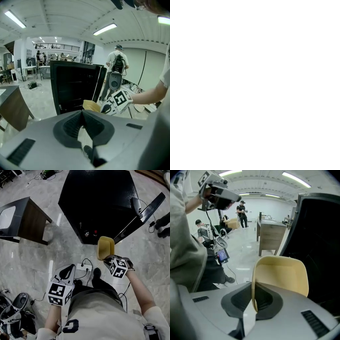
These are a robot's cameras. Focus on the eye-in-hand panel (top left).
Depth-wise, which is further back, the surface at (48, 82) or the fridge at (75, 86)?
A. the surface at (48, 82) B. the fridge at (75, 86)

A

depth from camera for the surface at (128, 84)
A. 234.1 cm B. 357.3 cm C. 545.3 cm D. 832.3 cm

A

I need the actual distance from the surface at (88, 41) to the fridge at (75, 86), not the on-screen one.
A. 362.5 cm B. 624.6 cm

A

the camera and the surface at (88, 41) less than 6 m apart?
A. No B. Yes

B

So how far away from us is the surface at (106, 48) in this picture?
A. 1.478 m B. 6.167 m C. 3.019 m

C

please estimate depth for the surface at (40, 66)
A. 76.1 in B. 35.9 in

A

